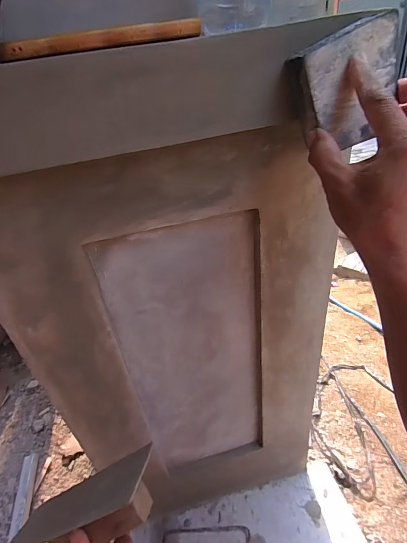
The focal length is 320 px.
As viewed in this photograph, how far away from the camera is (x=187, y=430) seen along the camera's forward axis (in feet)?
1.895

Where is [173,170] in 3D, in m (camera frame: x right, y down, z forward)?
(-0.030, -0.102, 0.316)

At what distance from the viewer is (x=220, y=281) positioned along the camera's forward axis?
0.417 meters

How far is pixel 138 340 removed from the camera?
438mm

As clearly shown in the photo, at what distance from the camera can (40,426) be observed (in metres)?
0.807

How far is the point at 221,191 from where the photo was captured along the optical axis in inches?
13.33

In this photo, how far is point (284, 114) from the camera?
0.923ft

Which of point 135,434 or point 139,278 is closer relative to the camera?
point 139,278

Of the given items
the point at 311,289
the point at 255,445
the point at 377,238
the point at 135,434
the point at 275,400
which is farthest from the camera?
the point at 255,445

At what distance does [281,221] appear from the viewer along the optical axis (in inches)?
14.81

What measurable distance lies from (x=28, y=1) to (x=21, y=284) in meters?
0.262

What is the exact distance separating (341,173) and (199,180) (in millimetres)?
140

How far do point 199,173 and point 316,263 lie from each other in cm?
20.8

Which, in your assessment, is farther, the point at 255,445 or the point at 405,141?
the point at 255,445

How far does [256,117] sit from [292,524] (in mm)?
770

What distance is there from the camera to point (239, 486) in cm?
71.1

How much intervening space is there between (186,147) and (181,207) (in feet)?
0.200

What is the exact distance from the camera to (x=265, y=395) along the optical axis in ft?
1.816

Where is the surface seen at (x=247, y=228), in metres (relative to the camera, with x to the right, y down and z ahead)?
(0.054, -0.053, 0.387)

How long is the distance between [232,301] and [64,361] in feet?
0.765

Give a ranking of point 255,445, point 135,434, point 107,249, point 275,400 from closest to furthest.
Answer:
point 107,249 < point 135,434 < point 275,400 < point 255,445

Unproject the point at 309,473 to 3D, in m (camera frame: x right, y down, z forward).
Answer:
(0.244, 0.463, 0.736)
